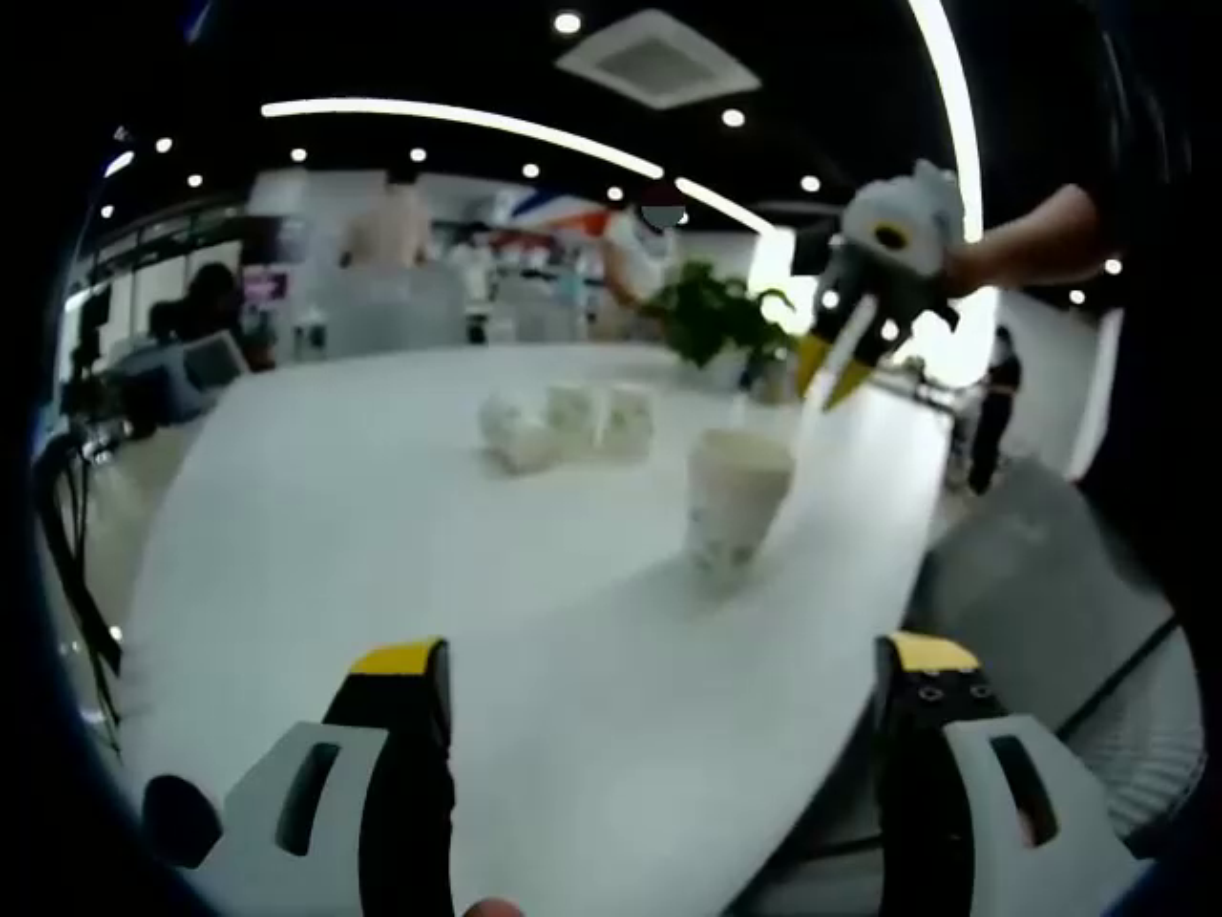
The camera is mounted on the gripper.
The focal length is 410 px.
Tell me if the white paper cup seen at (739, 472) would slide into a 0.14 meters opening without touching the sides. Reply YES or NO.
YES
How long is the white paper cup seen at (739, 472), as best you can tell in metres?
0.110
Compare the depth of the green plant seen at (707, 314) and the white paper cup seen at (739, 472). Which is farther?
green plant
